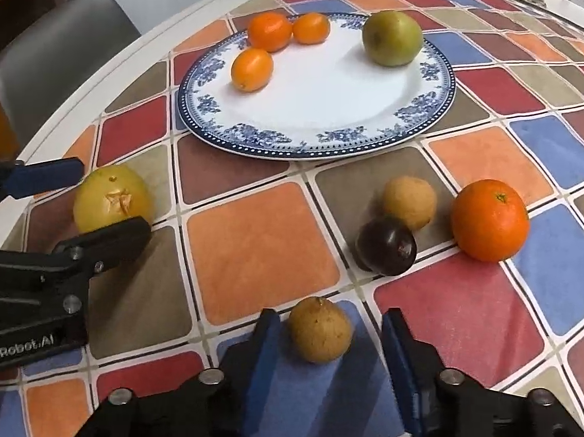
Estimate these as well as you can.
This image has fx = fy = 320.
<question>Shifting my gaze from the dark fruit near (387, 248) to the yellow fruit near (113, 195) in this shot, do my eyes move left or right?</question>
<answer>Left</answer>
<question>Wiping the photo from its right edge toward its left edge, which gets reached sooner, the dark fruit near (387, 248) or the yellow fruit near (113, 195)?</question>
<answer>The dark fruit</answer>
